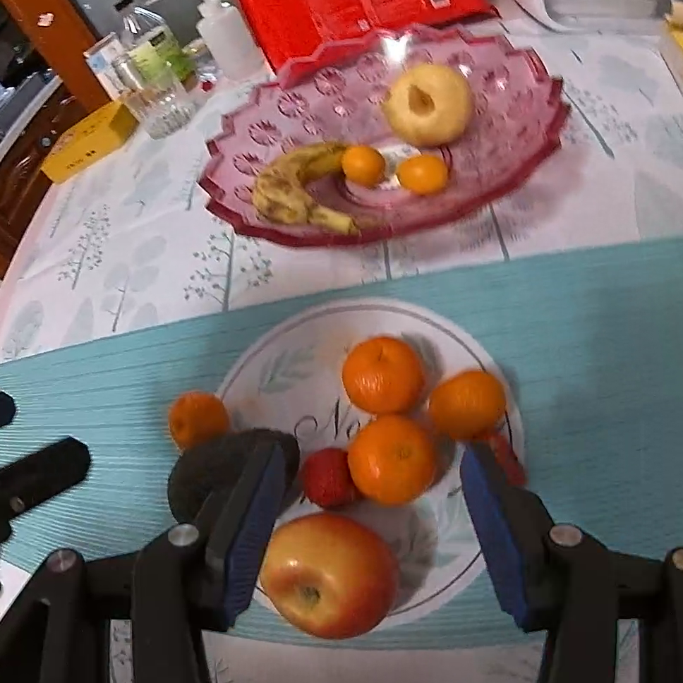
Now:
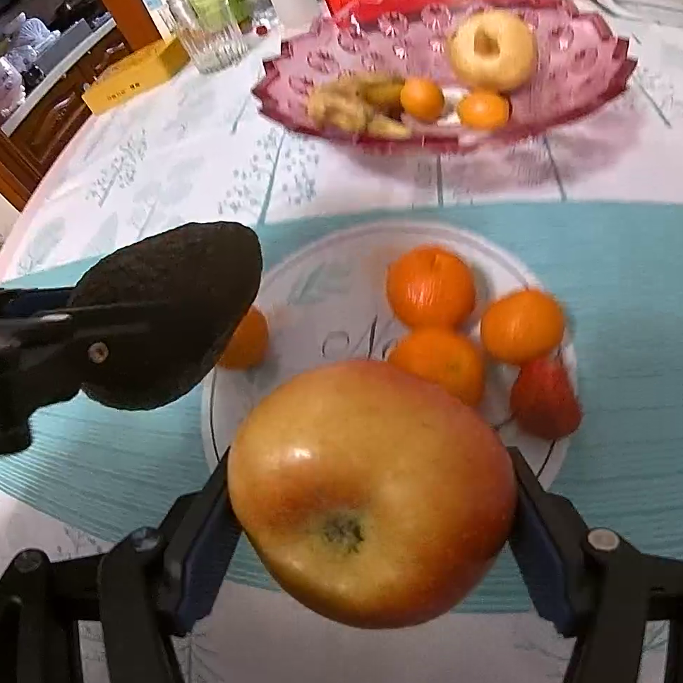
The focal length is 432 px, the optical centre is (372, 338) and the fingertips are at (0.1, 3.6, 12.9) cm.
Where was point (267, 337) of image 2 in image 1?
[244, 425]
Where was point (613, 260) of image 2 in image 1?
[556, 319]
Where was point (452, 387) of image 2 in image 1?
[402, 476]
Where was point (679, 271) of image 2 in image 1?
[621, 319]
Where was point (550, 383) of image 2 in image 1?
[495, 453]
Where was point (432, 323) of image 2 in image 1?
[385, 410]
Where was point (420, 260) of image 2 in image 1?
[369, 353]
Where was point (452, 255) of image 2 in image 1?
[400, 340]
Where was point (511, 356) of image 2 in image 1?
[457, 432]
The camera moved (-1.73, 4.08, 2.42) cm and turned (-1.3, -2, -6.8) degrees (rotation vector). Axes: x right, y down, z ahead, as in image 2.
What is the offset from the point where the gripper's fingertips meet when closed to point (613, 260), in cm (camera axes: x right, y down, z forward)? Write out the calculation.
Same point in image 1: (556, 319)
Lens distortion: too large to triangulate
Depth ~ 21.8 cm
Right of the camera ~ 13.9 cm
Down from the camera ~ -4.5 cm
From the fingertips = (right, down, depth) - fingertips = (13.9, -4.5, 21.8) - (0.1, 3.6, 12.9) = (13.8, -8.1, 8.9) cm
Between the fingers? no
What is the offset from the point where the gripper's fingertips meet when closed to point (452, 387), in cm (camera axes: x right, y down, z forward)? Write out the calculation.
Same point in image 1: (402, 476)
Lens distortion: small
With the camera's turn undone = (402, 476) rotated by (1.3, 2, 6.8) degrees = (401, 469)
Parallax in y = 469 - 387 = 82 px
Pixels from centre = 469 - 338 = 131 px
Depth = (focal length * move down - pixels from centre * move ahead) / parallax = (432 * 4.08 - 131 * 2.42) / 82 = (1762.56 - 317.02) / 82 = 1445.54 / 82 = 17.6 cm
Right of the camera = (x - centre x) * depth / focal length = (452 - 372) * 17.6 / 432 = 3.3 cm
Down from the camera = (y - centre y) * depth / focal length = (387 - 338) * 17.6 / 432 = 2.0 cm
From the fingertips = (right, down, depth) - fingertips = (3.3, 2.0, 17.6) - (0.1, 3.6, 12.9) = (3.2, -1.6, 4.7) cm
Between the fingers? no
